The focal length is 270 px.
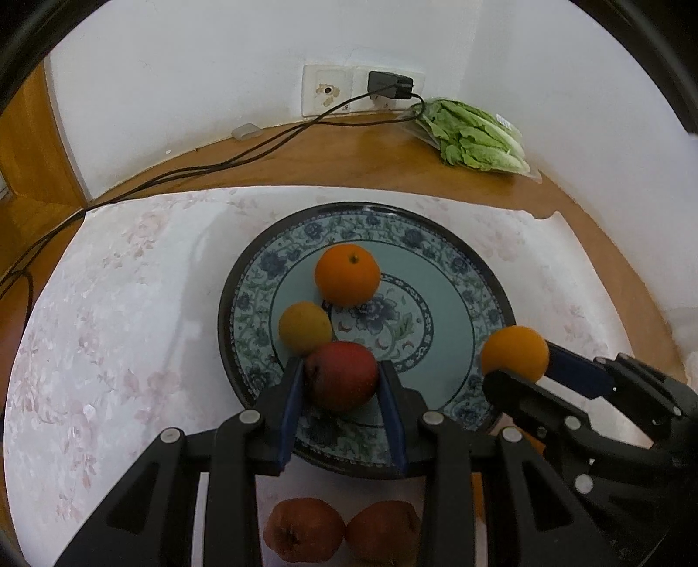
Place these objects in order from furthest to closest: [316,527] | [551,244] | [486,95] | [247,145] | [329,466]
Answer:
[486,95], [247,145], [551,244], [329,466], [316,527]

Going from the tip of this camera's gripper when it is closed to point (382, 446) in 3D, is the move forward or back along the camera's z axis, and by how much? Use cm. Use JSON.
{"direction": "back", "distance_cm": 2.3}

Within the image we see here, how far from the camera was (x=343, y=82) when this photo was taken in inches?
12.46

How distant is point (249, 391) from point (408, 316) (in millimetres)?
97

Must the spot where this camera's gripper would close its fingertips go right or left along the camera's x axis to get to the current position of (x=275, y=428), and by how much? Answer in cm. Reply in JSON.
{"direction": "left", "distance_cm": 1.9}

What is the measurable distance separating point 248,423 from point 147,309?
4.84 inches

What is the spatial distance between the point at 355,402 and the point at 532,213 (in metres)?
0.339

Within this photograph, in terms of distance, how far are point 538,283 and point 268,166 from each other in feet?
0.962

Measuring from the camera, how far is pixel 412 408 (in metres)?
0.083

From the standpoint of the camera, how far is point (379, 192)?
0.238 metres

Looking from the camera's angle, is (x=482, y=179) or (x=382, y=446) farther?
(x=482, y=179)

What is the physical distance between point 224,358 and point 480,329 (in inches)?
5.80

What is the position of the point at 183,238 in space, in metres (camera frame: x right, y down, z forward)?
(-0.121, -0.047, 0.183)

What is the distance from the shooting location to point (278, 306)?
148 millimetres

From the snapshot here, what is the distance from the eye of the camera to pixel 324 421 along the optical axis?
115mm

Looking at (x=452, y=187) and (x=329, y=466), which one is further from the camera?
(x=452, y=187)

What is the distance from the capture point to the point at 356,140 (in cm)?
31.2

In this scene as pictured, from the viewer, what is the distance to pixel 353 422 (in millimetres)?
117

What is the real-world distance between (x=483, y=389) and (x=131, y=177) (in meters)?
0.407

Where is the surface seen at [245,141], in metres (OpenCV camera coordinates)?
(-0.119, -0.203, 0.291)

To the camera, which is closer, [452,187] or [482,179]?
[452,187]

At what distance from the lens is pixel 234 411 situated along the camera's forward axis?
0.118 meters

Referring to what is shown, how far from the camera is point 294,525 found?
6.9 centimetres

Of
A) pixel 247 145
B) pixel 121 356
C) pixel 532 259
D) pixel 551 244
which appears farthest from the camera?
pixel 247 145

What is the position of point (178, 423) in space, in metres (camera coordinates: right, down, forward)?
(-0.081, 0.064, 0.109)

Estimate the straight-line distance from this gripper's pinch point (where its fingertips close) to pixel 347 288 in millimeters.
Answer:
40

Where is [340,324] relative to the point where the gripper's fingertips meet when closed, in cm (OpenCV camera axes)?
(0.2, -2.0, 1.7)
